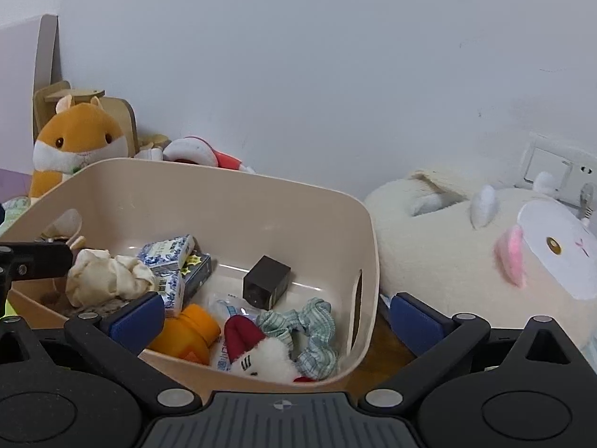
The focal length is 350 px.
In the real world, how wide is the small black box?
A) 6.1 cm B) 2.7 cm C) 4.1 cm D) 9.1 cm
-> C) 4.1 cm
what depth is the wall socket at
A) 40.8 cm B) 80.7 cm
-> A) 40.8 cm
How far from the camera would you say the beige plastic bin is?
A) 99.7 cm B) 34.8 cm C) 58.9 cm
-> B) 34.8 cm
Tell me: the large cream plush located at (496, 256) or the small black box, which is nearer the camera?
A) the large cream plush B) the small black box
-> A) the large cream plush
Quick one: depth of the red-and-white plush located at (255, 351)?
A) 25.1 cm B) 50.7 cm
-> A) 25.1 cm
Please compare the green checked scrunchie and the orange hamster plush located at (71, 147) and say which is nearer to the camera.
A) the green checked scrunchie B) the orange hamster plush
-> A) the green checked scrunchie
